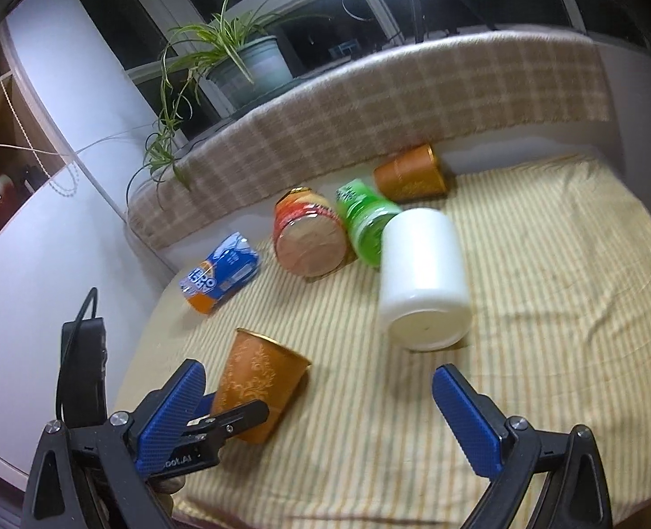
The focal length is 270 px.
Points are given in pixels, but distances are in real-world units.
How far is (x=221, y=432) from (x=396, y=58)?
1.335ft

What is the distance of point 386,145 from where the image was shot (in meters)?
0.345

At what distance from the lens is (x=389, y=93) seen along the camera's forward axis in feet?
0.952

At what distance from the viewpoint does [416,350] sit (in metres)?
0.204

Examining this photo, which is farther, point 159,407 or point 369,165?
point 369,165

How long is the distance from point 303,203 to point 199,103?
101.3 centimetres

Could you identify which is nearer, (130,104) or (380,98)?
(380,98)

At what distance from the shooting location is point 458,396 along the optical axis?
0.082m

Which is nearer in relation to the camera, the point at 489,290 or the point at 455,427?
the point at 455,427

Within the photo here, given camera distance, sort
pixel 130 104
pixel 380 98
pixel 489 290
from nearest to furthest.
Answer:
1. pixel 489 290
2. pixel 380 98
3. pixel 130 104

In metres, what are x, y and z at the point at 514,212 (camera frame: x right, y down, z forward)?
(0.215, -0.062, 0.255)

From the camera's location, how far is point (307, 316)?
297mm

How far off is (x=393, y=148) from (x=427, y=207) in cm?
9.4

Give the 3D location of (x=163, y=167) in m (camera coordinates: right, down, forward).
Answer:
(-0.291, -0.181, 0.413)

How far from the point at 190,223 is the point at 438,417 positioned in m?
0.523

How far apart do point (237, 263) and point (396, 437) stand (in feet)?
0.985

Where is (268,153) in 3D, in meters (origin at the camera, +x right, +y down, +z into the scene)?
(-0.084, -0.166, 0.379)

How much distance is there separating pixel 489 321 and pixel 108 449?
0.247m

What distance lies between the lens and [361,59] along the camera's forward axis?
295 millimetres

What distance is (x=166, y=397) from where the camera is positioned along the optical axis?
7.4 centimetres

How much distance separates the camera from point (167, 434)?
0.217ft

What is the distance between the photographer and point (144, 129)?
0.581 m

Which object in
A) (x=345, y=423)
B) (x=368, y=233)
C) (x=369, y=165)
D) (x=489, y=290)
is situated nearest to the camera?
(x=345, y=423)
